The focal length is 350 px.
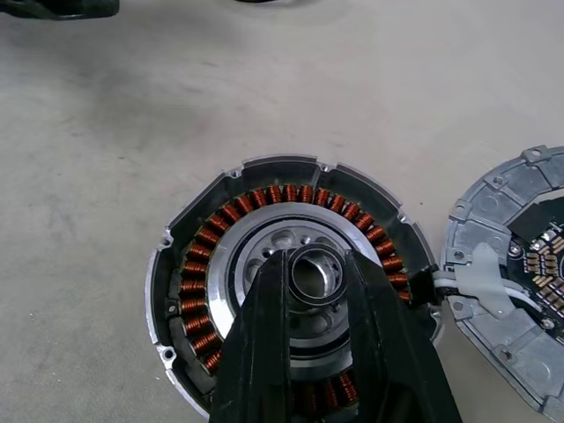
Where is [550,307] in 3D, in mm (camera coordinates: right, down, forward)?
(79, 28, 100)

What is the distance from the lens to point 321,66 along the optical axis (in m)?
0.189

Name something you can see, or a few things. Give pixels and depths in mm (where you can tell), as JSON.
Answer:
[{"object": "motor housing", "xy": [198, 283], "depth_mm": 109}, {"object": "small shiny metal ring", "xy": [314, 279]}]

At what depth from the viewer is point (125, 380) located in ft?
0.338

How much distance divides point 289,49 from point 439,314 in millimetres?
156

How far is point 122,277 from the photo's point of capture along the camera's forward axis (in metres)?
0.120

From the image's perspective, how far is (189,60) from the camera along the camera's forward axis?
7.17 inches

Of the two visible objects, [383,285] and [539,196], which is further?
[539,196]

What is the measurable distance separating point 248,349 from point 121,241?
83 mm

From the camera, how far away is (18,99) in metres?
0.154

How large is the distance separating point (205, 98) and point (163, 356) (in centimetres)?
12.2

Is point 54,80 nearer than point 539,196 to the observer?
No

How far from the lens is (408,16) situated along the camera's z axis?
22.0cm

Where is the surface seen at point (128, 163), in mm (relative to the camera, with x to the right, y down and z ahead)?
(-63, -20, 145)

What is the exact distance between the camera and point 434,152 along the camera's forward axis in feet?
0.541

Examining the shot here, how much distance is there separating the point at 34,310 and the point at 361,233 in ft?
0.352

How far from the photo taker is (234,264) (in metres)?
0.101

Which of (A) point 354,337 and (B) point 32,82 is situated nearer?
(A) point 354,337
